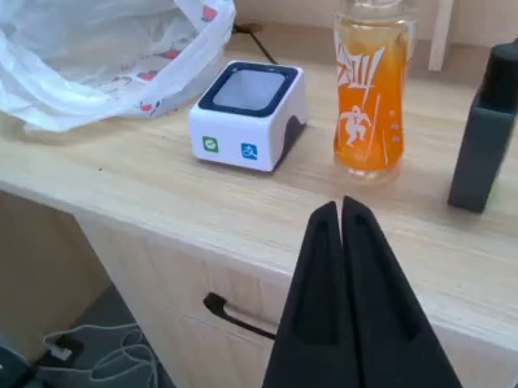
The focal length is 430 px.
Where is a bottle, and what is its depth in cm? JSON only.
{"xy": [373, 21], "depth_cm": 31.2}
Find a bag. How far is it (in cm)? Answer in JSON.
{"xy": [99, 59], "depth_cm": 64.8}
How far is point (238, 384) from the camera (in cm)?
68.6
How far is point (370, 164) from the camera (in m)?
0.41
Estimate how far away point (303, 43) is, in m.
0.65
